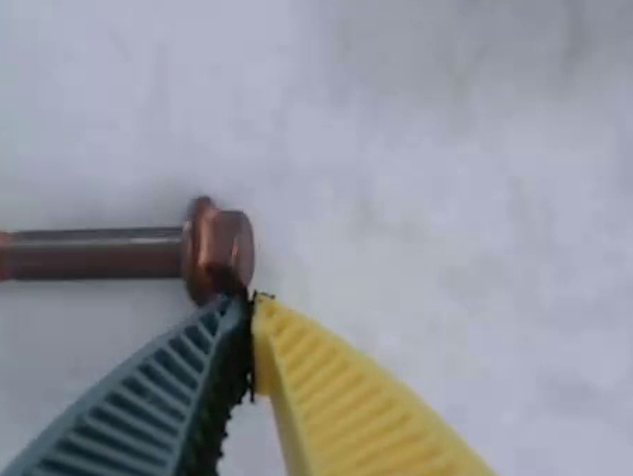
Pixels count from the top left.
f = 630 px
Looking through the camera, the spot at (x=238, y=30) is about 0.128 meters away.
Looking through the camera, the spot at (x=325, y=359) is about 0.110 meters away.
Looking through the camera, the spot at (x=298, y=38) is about 0.127 meters away.
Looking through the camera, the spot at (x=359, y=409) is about 0.099 meters away.
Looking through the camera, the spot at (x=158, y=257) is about 0.133 meters away.
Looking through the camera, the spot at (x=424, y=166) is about 0.133 meters away.
